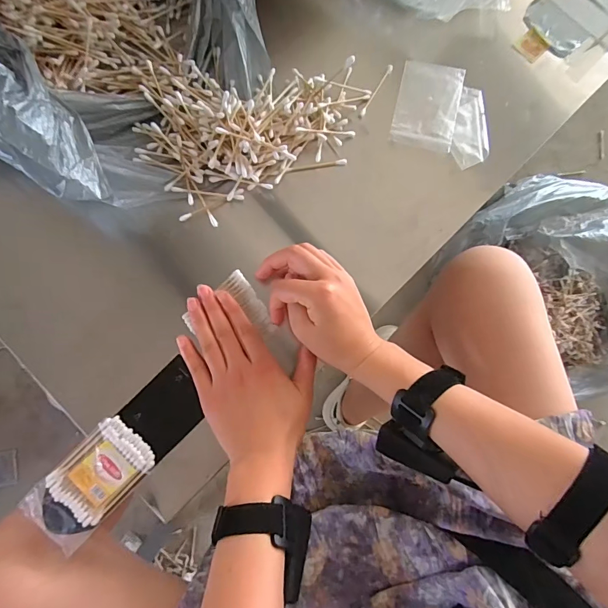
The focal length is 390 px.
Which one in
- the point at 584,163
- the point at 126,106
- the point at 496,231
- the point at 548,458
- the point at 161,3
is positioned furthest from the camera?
the point at 584,163

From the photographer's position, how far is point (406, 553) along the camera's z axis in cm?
36.7

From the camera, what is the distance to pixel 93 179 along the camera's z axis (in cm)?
34.9

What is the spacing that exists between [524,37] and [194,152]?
0.403 m

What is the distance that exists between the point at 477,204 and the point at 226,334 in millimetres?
295

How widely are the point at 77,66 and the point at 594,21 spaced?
1.949 ft

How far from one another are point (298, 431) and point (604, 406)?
0.914 m

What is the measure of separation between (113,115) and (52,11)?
0.379ft

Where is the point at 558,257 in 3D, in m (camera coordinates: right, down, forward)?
(0.549, -0.101, 0.845)

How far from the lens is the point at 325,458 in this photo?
17.52 inches

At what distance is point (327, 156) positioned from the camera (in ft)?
1.417

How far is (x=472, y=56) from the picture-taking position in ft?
1.573

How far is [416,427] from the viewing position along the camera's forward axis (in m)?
0.306

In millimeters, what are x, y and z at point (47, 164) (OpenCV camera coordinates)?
(-211, -115, 322)

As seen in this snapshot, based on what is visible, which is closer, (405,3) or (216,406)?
(216,406)

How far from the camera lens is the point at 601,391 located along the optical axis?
868mm

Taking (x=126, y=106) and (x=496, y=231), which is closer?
(x=126, y=106)

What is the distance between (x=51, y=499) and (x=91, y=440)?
0.187 ft

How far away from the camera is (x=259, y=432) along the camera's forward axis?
334 millimetres

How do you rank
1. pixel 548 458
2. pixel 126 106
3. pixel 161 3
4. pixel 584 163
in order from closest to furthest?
pixel 548 458 → pixel 126 106 → pixel 161 3 → pixel 584 163

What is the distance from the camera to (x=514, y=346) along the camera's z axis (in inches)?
15.14

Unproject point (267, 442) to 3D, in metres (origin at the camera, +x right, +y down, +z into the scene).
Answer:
(-0.031, 0.117, 0.331)

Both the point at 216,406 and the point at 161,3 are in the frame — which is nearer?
the point at 216,406
